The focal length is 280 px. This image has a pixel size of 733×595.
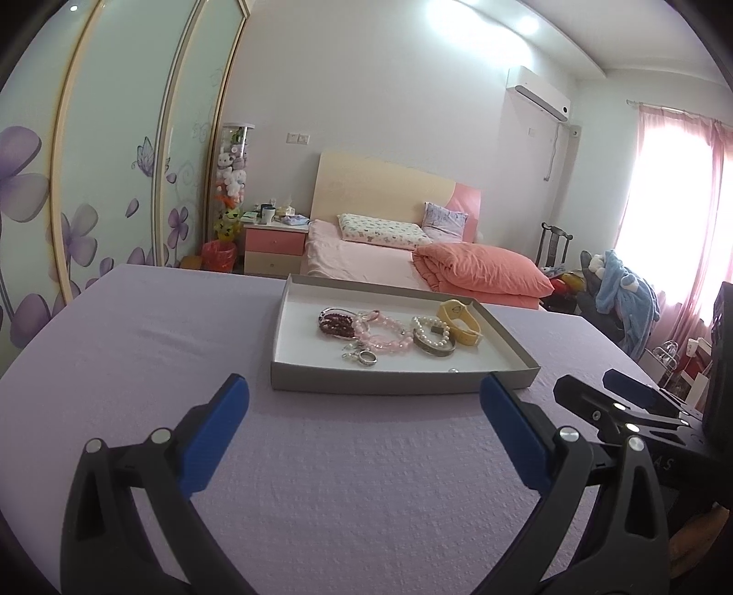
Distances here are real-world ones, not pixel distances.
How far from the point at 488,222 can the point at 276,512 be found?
2881 millimetres

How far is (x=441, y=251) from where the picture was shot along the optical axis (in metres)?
1.391

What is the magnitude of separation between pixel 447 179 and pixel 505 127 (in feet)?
2.927

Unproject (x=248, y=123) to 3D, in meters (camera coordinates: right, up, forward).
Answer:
(-0.913, 1.369, 1.743)

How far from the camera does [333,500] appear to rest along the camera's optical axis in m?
0.163

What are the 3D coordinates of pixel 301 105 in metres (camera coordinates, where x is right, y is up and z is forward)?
(-0.502, 1.505, 1.777)

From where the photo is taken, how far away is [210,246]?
178.4cm

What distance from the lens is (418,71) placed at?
5.852 feet

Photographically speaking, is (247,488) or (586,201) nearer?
(247,488)

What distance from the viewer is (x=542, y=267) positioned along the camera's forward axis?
2.330m

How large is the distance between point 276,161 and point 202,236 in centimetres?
84.5

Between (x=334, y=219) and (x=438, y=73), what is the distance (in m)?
1.650

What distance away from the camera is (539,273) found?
4.412 ft

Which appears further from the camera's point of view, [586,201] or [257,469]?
[586,201]

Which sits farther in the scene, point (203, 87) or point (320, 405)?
point (203, 87)

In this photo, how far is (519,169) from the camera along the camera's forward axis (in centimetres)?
235.3

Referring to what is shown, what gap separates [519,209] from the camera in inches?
101.01
